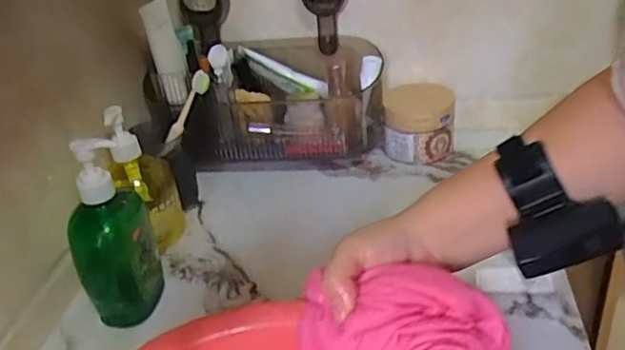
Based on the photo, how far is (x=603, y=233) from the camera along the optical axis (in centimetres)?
38.4

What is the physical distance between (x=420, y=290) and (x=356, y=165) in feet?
1.401

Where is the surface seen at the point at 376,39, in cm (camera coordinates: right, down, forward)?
(8.8, -18.7, 81.3)

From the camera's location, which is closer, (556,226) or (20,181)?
(556,226)

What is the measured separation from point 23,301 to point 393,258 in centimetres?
36.7

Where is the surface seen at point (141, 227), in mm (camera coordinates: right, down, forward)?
(-171, 53, 591)

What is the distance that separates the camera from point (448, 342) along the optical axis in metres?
0.390

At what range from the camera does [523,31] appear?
784 millimetres

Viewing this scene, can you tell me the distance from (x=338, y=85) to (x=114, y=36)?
1.280 feet

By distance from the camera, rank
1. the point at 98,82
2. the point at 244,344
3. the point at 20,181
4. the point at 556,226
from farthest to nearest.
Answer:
the point at 98,82, the point at 20,181, the point at 244,344, the point at 556,226

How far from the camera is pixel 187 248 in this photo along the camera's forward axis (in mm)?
690

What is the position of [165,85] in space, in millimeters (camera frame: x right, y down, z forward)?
(-194, -118, 778)

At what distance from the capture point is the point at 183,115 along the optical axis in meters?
0.735

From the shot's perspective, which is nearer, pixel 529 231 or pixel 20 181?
pixel 529 231

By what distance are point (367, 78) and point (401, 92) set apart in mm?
113

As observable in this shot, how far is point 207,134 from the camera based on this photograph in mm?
844

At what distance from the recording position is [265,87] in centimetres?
82.8

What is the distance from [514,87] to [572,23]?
110mm

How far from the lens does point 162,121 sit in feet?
2.554

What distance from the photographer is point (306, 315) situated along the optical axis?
1.395ft

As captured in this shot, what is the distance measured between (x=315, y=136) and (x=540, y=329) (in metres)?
0.364

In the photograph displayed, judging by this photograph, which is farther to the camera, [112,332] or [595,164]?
[112,332]

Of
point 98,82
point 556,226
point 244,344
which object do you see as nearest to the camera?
point 556,226
